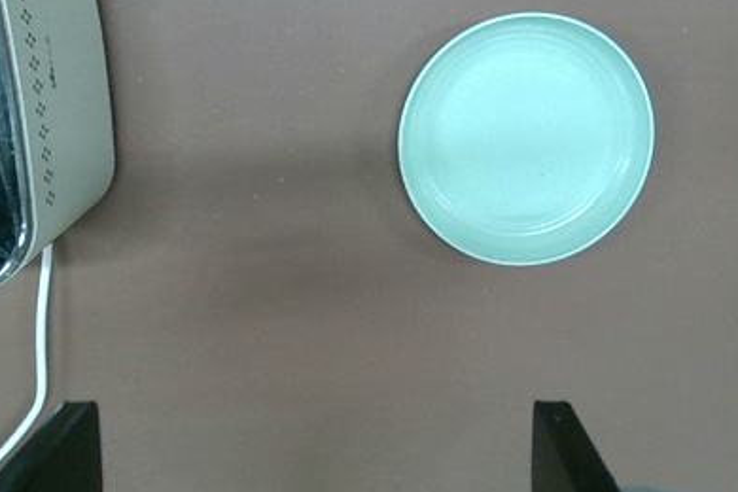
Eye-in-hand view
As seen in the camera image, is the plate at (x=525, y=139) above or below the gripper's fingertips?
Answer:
Above.
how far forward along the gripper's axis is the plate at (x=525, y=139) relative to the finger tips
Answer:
Approximately 420 millimeters.
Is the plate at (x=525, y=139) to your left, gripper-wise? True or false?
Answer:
false
